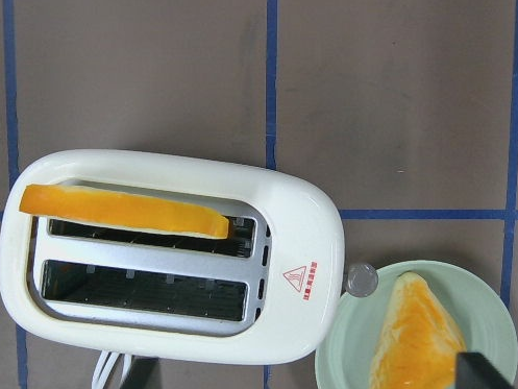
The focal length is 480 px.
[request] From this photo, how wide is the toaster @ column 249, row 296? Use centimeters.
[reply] Somewhere near 13.0 centimeters.
